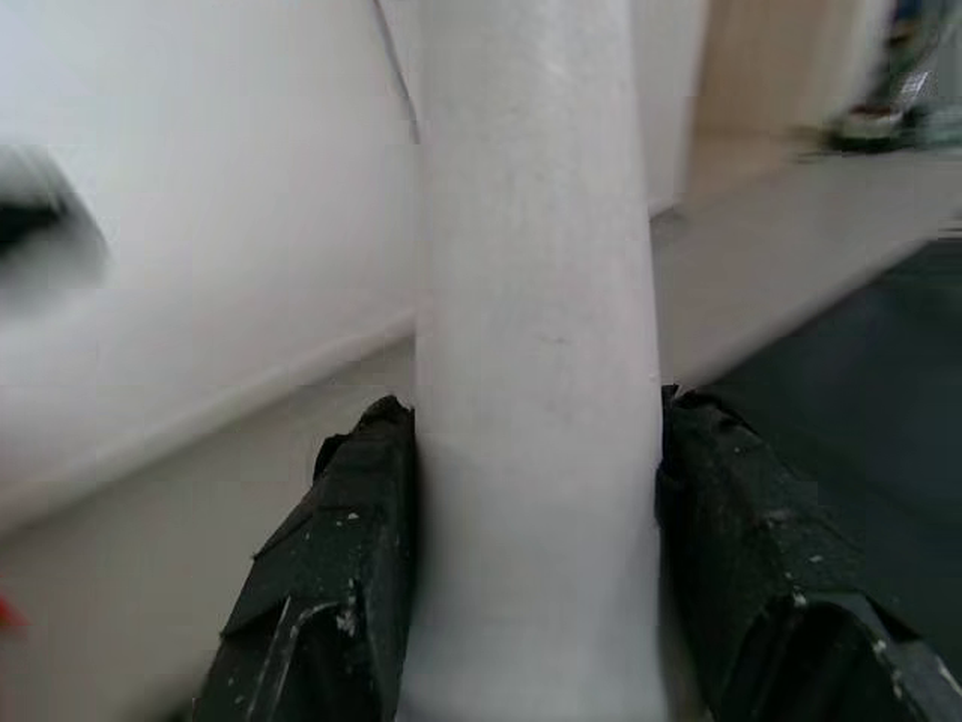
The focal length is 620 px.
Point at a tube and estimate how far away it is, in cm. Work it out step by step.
Location: (532, 376)
Opposite edges: (417, 361), (657, 361)
Size in the image = 657 - 417 = 240 px
Real size ~ 3.2 cm
Distance = focal length * real size / size in the image = 620 * 3.2 / 240 = 8.3 cm
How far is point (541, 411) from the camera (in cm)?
7.5
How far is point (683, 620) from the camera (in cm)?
7.9
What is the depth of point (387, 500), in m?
0.071
